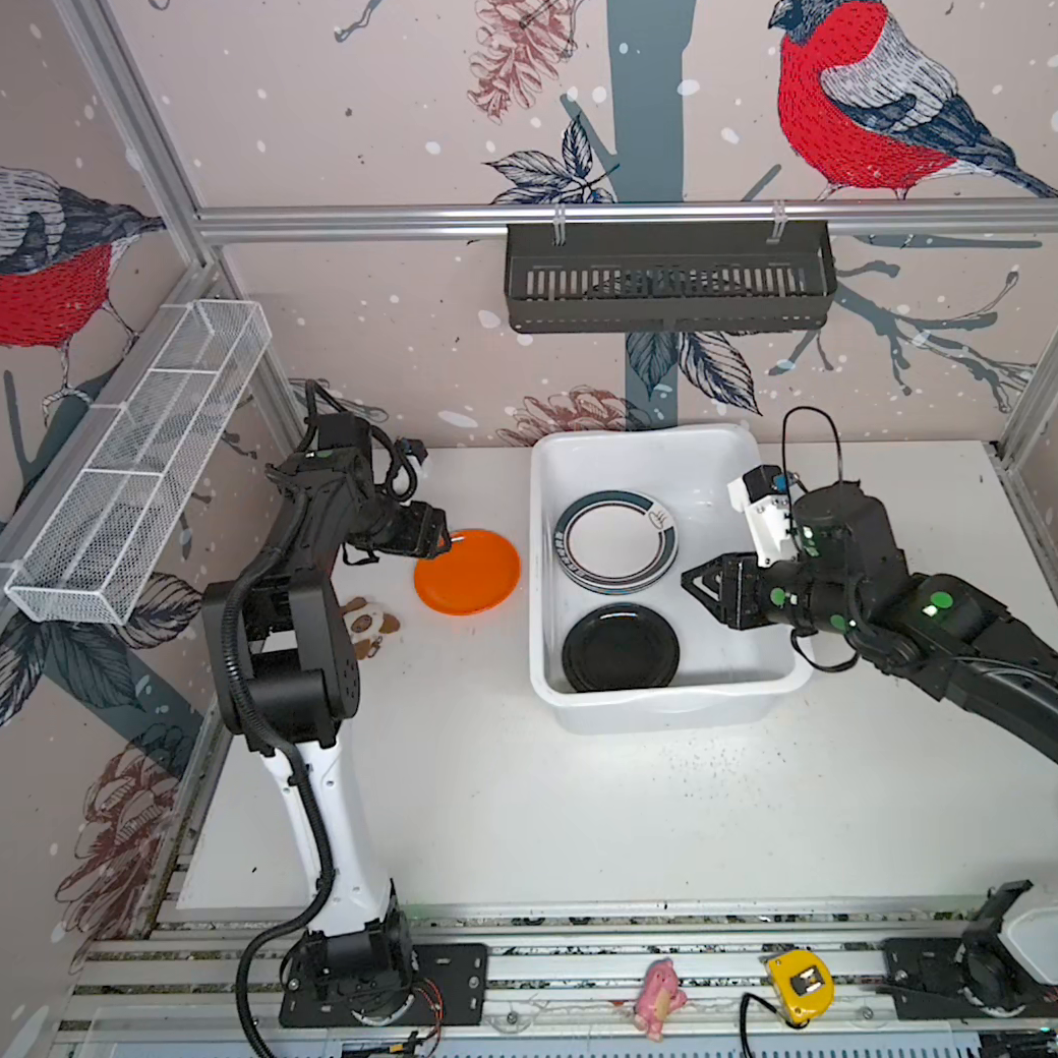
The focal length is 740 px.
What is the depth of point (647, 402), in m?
1.214
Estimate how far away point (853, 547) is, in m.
0.557
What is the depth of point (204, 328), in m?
0.942
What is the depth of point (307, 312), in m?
1.079
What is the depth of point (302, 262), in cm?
101.7
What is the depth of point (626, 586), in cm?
100.2
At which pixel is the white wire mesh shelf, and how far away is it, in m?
(202, 351), 0.926 m
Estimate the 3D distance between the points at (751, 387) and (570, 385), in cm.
29.3
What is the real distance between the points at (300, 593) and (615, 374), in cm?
70.8
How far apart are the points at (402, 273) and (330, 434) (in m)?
0.315
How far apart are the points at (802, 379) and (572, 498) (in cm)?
41.6
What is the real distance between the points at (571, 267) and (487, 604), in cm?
46.3
